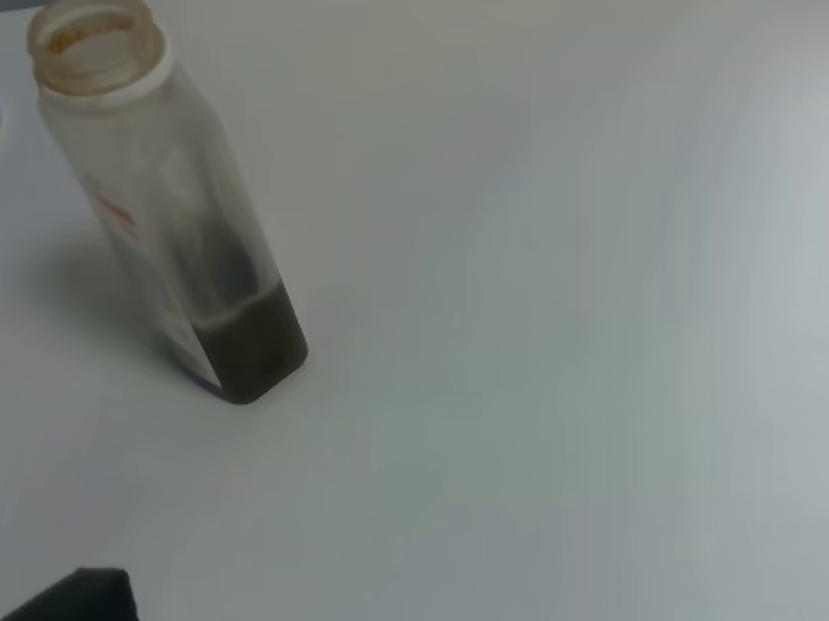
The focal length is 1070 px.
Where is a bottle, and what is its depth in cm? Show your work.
Position in the image: (171, 206)
Opposite edges: (104, 227), (235, 156)
Size in pixels = sqrt((235 - 104)**2 + (227 - 156)**2) = 149 px
True size ~ 5.1 cm
Distance = focal length * true size / size in pixels = 1070 * 5.1 / 149 = 36.6 cm
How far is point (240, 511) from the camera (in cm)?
39.8
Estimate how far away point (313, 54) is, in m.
0.567
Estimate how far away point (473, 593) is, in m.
0.373
